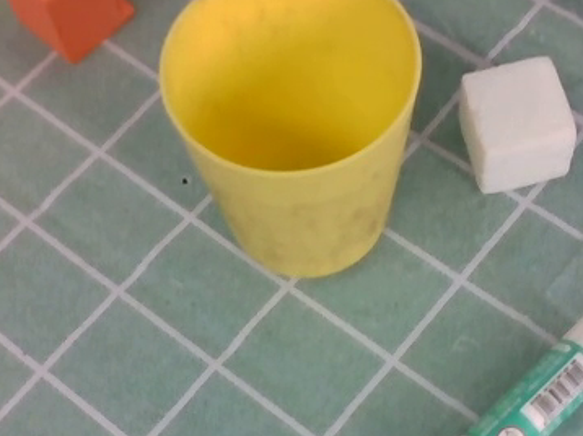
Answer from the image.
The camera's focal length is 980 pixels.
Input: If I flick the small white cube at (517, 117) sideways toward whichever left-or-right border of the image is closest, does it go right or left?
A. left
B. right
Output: B. right
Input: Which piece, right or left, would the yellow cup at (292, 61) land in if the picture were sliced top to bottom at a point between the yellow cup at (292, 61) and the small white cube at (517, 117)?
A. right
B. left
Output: B. left
